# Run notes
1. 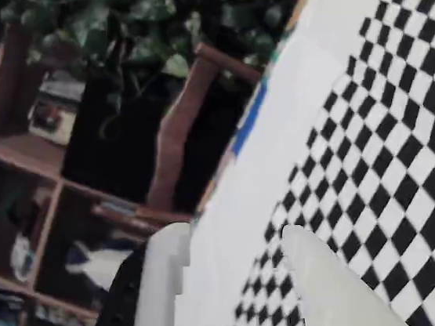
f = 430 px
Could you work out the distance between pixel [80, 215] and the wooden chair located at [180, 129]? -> Roughly 91.8 cm
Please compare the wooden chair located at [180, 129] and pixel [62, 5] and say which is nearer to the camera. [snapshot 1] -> The wooden chair located at [180, 129]
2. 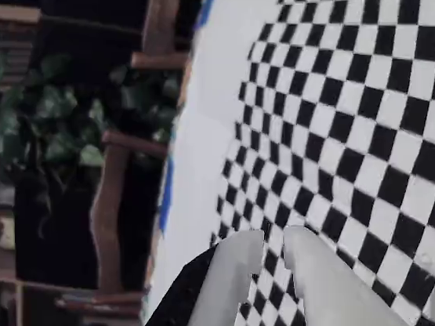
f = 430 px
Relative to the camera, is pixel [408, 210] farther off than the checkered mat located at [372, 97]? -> Nope
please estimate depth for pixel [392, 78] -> Roughly 21.8 cm
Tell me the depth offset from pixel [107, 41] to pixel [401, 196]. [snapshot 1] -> Roughly -78.1 cm
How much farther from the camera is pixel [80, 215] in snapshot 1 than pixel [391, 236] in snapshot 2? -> 143.8 cm
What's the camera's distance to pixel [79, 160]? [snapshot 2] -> Roughly 103.8 cm
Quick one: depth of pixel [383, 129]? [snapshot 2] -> Roughly 22.2 cm
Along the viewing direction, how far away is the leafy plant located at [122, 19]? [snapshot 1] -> Roughly 100.4 cm
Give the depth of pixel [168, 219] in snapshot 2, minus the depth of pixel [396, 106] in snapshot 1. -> 33.3 cm
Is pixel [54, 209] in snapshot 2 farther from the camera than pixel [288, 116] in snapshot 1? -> Yep
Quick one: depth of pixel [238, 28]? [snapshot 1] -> Roughly 106.0 cm
